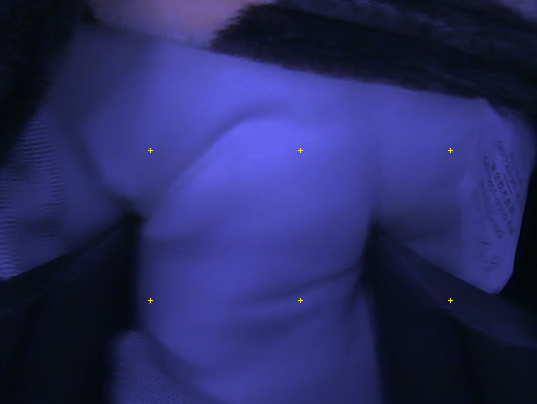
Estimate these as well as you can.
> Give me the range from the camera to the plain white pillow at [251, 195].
The camera is 103 millimeters from the plain white pillow at [251, 195].
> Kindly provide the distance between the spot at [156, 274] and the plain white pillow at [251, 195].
It's about 30 millimeters.
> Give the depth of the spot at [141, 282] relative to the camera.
116 millimeters.
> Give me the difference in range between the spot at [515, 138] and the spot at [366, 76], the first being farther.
That's about 22 millimeters.
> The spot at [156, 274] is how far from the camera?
Looks like 112 millimeters.
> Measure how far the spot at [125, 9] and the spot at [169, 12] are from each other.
Best guess: 9 millimeters.
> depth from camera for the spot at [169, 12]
Maybe 97 millimeters.
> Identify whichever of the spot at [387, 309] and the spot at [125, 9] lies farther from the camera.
The spot at [387, 309] is the farther one.
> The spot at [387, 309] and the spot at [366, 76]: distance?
Looks like 58 millimeters.
